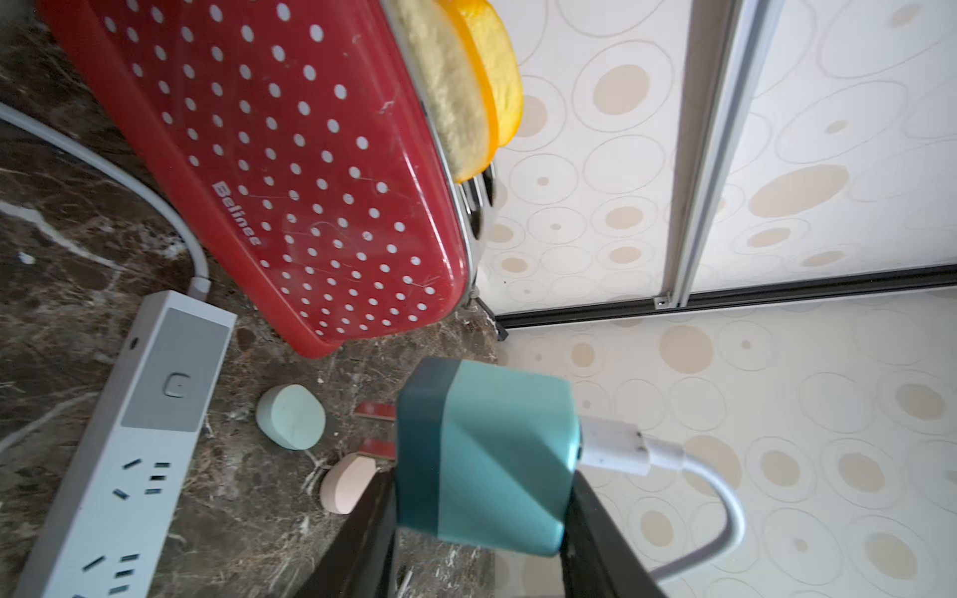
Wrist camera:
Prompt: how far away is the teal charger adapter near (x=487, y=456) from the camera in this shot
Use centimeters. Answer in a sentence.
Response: The teal charger adapter near (x=487, y=456) has a depth from the camera of 7.8 centimeters.

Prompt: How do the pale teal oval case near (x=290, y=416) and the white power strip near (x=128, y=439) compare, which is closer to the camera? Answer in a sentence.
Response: Of the pale teal oval case near (x=290, y=416) and the white power strip near (x=128, y=439), the camera is closer to the white power strip.

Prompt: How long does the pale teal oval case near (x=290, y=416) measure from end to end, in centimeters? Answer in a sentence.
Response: The longest visible dimension of the pale teal oval case near (x=290, y=416) is 6.1 centimeters.

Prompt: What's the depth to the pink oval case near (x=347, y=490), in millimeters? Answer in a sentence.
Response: The pink oval case near (x=347, y=490) sits 325 millimeters from the camera.

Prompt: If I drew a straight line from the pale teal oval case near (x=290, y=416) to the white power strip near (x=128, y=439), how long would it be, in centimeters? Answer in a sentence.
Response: A string stretched from the pale teal oval case near (x=290, y=416) to the white power strip near (x=128, y=439) would measure 10.6 centimeters.

